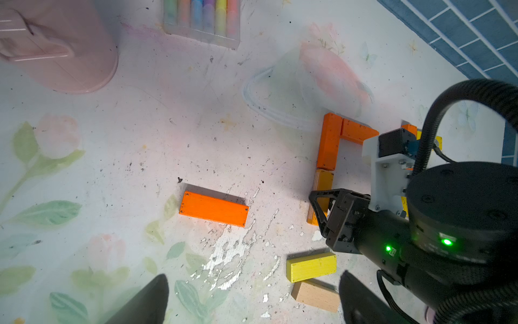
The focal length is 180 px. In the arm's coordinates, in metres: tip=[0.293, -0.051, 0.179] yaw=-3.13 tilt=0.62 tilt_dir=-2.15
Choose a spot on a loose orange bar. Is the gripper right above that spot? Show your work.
Loose orange bar: pixel (214, 209)
Going straight down, the gripper lands at: (210, 218)
Offset right in the picture ≈ 0.005 m
Offset up in the picture ≈ 0.010 m
Picture right, in the arm's axes = (cos(yaw), sin(yaw)) = (cos(-3.13), sin(-3.13)) = (-1.000, -0.012)
Picture up, in the arm's axes = (-sin(yaw), cos(yaw)) = (0.012, -1.000)
Move = offset right × picture right + offset up × picture up = 0.005 × (-1.000, -0.012) + 0.010 × (0.012, -1.000) = (-0.005, -0.010) m
Goal = tip + move = (0.293, -0.051) + (-0.005, -0.010) = (0.288, -0.061) m
Length of the move = √((-0.005)² + (-0.010)²) = 0.011 m
Lined up (within 0.02 m)? 0.011 < 0.02, so yes
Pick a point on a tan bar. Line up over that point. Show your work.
Tan bar: pixel (315, 295)
Going straight down, the gripper lands at: (210, 218)
Offset right in the picture ≈ 0.168 m
Offset up in the picture ≈ -0.129 m
Picture right, in the arm's axes = (cos(yaw), sin(yaw)) = (cos(-3.13), sin(-3.13)) = (-1.000, -0.012)
Picture up, in the arm's axes = (-sin(yaw), cos(yaw)) = (0.012, -1.000)
Move = offset right × picture right + offset up × picture up = 0.168 × (-1.000, -0.012) + (-0.129) × (0.012, -1.000) = (-0.170, 0.127) m
Goal = tip + move = (0.293, -0.051) + (-0.170, 0.127) = (0.123, 0.076) m
Length of the move = √((-0.170)² + 0.127²) = 0.212 m
Already lined up (within 0.02 m)? 0.212 ≥ 0.02, so no
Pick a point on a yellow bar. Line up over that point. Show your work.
Yellow bar: pixel (311, 266)
Going straight down, the gripper lands at: (210, 218)
Offset right in the picture ≈ 0.159 m
Offset up in the picture ≈ -0.084 m
Picture right, in the arm's axes = (cos(yaw), sin(yaw)) = (cos(-3.13), sin(-3.13)) = (-1.000, -0.012)
Picture up, in the arm's axes = (-sin(yaw), cos(yaw)) = (0.012, -1.000)
Move = offset right × picture right + offset up × picture up = 0.159 × (-1.000, -0.012) + (-0.084) × (0.012, -1.000) = (-0.160, 0.082) m
Goal = tip + move = (0.293, -0.051) + (-0.160, 0.082) = (0.133, 0.031) m
Length of the move = √((-0.160)² + 0.082²) = 0.180 m
Already lined up (within 0.02 m)? 0.180 ≥ 0.02, so no
